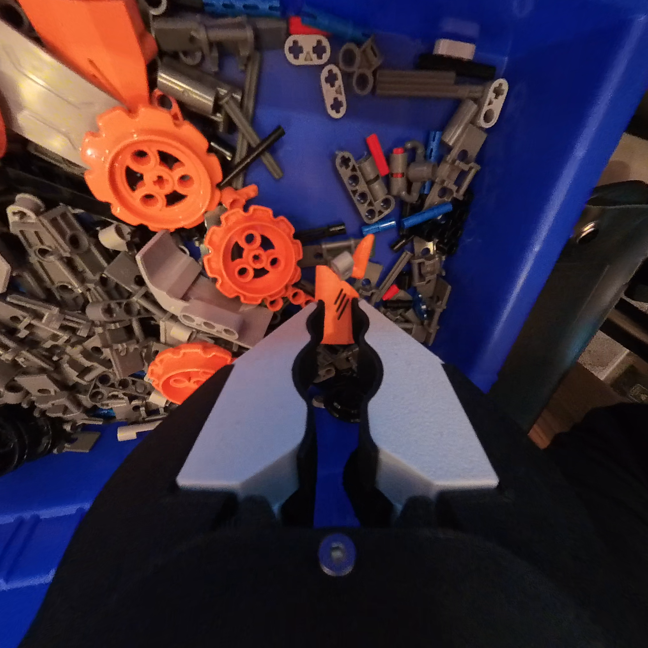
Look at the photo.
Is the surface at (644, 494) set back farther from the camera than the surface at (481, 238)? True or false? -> True
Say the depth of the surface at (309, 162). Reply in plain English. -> About 13.2 centimeters.
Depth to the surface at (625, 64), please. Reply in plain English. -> The surface at (625, 64) sits about 8.7 centimeters away.
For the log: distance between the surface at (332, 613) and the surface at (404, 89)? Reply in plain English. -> About 15.1 centimeters apart.
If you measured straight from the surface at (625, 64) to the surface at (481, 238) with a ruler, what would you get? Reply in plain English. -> Just about 6.4 centimeters.
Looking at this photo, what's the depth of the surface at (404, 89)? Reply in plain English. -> The camera is 11.9 centimeters from the surface at (404, 89).
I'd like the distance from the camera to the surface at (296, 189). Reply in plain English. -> 13.6 centimeters.
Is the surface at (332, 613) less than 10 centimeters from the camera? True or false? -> True
